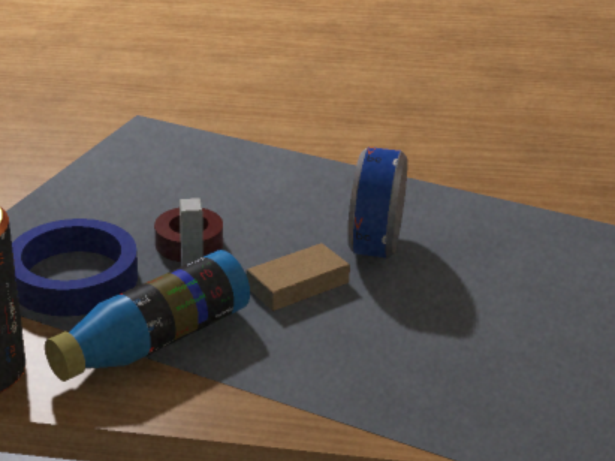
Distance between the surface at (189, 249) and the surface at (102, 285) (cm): 7.4 cm
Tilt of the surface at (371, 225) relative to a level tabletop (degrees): 85°
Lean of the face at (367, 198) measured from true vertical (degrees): 33°
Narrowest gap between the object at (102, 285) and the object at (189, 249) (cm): 3.4 cm
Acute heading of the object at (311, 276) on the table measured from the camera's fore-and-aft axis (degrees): 53°
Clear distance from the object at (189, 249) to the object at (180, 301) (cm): 1.9 cm
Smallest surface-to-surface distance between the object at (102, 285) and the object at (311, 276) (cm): 8.4 cm
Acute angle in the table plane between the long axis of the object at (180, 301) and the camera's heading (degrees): 46°
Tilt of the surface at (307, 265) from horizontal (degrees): 0°
